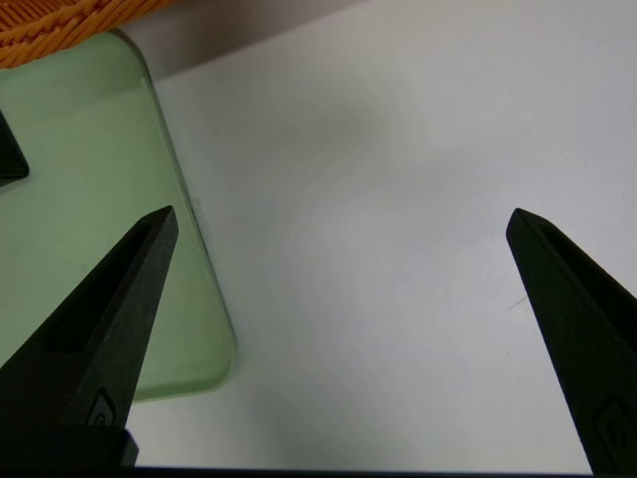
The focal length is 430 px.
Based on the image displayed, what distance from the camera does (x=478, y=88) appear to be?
0.258 m

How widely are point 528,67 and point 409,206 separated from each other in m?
0.104

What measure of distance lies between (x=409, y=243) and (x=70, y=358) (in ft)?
0.780

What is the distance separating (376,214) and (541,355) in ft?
0.465

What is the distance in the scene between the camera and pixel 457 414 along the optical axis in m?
0.303

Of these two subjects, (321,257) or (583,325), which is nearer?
(583,325)

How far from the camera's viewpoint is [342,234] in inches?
11.42

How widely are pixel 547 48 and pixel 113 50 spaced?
0.273 meters

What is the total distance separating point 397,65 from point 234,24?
0.350 ft

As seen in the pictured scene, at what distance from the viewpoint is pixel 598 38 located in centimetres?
24.2

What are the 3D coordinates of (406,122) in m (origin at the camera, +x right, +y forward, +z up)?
(0.054, 0.268, 0.072)

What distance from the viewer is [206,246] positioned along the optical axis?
309 mm

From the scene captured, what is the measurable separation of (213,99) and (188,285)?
0.135 metres

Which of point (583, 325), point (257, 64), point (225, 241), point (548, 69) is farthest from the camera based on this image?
point (225, 241)

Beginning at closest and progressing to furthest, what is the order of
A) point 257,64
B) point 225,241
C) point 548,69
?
point 548,69 < point 257,64 < point 225,241

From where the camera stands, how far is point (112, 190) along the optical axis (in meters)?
0.311

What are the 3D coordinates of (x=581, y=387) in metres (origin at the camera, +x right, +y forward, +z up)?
(0.052, 0.086, -0.029)

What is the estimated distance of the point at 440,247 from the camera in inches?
11.06

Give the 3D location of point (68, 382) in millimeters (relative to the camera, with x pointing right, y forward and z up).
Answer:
(-39, 64, -22)

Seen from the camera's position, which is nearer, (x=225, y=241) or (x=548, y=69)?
(x=548, y=69)

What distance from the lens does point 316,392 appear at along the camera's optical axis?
319 millimetres

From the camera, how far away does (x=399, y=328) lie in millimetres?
297

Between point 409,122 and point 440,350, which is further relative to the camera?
point 440,350
